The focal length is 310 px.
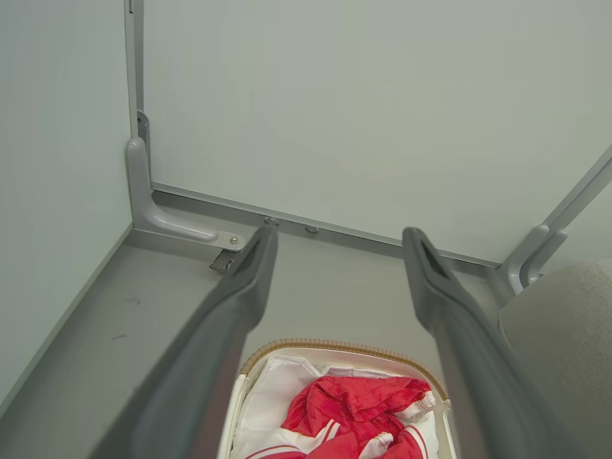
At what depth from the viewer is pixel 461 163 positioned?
25.24 inches

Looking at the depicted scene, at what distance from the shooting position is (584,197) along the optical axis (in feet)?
2.249

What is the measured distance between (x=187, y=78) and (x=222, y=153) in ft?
0.493

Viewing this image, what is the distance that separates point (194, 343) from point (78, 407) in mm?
524

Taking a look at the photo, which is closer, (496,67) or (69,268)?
(69,268)

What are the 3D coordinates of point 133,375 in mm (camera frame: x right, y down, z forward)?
(-261, 223, 490)

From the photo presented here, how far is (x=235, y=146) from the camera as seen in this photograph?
63.7 centimetres

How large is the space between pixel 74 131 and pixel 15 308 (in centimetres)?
20.5

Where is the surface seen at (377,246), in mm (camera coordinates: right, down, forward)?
(205, 47, 874)

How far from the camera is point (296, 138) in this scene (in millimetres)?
619

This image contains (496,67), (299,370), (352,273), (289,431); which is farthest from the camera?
(352,273)

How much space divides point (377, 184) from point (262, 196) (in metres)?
0.261

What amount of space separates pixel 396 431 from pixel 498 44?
62.7cm

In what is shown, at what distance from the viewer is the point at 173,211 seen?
30.04 inches

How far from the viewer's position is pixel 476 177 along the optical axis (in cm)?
66.2

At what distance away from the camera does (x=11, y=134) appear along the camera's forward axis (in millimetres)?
280

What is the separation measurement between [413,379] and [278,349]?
198 mm

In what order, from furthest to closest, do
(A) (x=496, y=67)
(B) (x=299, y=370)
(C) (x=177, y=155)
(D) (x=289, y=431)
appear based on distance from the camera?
(C) (x=177, y=155), (A) (x=496, y=67), (B) (x=299, y=370), (D) (x=289, y=431)

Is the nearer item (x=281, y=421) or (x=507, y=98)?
(x=281, y=421)

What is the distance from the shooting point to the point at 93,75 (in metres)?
0.370

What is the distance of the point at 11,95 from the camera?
0.881 ft

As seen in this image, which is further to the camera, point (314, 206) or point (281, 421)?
point (314, 206)

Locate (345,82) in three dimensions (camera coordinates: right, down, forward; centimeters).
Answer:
(7.3, -26.8, 54.7)
